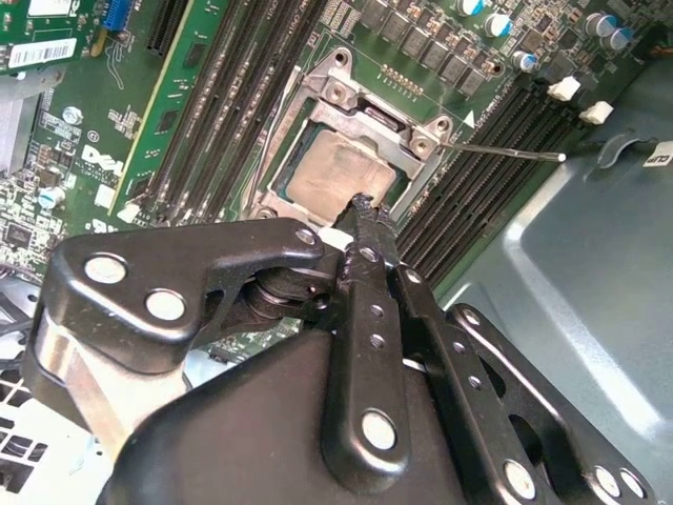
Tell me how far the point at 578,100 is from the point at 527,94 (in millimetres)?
21

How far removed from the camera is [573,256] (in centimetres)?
18.2

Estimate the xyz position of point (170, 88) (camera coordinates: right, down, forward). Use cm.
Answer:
(-6.3, -6.3, 16.1)

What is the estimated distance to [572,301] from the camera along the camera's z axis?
0.562 ft

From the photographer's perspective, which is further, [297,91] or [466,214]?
[466,214]

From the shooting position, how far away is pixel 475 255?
231 mm

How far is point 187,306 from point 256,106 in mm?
139

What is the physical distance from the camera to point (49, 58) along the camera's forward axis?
0.138 m

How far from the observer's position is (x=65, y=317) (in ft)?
0.209

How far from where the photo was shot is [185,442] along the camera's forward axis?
53 millimetres

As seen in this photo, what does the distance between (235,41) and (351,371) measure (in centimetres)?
15.4

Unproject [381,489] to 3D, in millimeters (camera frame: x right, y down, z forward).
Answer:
(7, 34, 59)

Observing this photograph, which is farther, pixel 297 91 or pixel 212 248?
pixel 297 91

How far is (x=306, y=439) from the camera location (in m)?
0.062

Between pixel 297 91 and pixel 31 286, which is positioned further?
pixel 31 286

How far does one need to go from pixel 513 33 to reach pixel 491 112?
0.108 ft

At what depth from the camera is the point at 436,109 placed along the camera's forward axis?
0.191 m

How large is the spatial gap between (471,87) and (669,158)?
0.080 m

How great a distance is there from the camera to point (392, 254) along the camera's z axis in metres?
0.139

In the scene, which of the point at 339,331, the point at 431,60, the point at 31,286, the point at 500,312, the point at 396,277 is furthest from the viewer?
the point at 31,286

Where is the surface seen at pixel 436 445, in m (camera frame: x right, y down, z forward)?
(0.018, 0.034, 0.073)

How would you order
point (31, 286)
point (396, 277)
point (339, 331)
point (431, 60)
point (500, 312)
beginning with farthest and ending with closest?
point (31, 286), point (500, 312), point (431, 60), point (396, 277), point (339, 331)
